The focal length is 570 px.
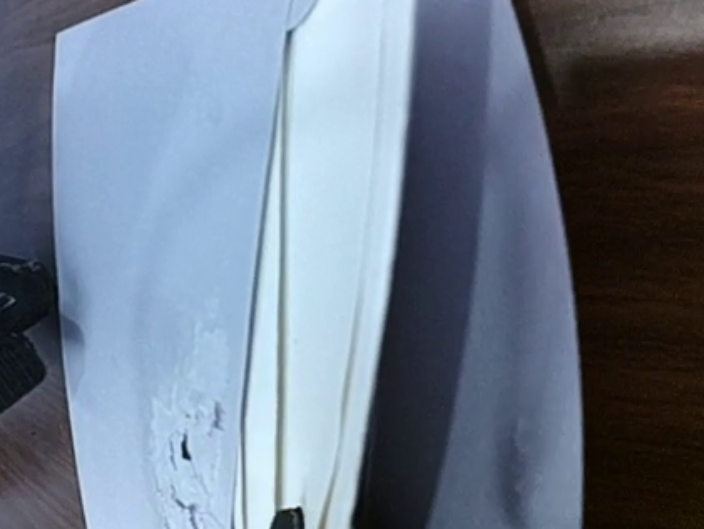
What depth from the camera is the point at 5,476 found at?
213mm

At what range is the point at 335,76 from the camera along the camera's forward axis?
0.270 ft

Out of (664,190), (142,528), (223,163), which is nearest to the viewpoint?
(664,190)

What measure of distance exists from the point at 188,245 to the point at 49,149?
0.07 m

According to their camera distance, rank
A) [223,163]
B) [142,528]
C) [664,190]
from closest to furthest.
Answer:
1. [664,190]
2. [223,163]
3. [142,528]

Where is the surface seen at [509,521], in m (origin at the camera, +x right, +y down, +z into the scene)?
(0.025, 0.040, 0.081)

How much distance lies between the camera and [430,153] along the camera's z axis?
0.263 feet

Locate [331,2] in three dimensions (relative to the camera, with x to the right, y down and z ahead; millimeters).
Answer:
(-3, -41, 83)

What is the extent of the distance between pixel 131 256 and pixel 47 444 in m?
0.10

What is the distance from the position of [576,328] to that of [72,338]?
0.13 m

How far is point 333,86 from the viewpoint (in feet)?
0.27

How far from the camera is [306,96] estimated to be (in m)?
0.09

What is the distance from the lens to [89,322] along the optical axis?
13.8 centimetres

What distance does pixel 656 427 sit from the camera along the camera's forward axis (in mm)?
68

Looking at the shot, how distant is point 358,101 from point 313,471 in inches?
2.38

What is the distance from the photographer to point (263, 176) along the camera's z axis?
95mm

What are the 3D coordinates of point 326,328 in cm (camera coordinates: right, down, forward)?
(-0.4, 1.0, 8.9)

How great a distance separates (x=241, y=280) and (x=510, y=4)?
6.5cm

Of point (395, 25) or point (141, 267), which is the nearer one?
point (395, 25)

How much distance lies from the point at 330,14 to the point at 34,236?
12.4 cm

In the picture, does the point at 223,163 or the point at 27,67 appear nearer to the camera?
the point at 223,163

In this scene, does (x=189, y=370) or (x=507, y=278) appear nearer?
(x=507, y=278)

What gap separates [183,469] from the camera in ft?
0.40
